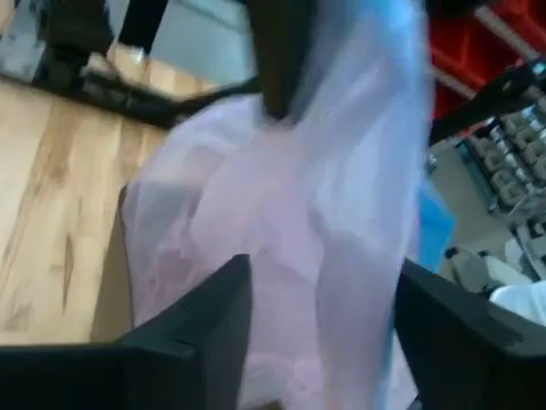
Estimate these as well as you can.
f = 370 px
- the spot at pixel 195,67 depth (from camera): 1.980 meters
- distance camera to the spot at pixel 215,362: 0.067 meters
- further back: the spot at pixel 466,228 or the spot at pixel 65,21: the spot at pixel 466,228
- the spot at pixel 65,21 to the spot at pixel 58,294 dist: 0.336 meters
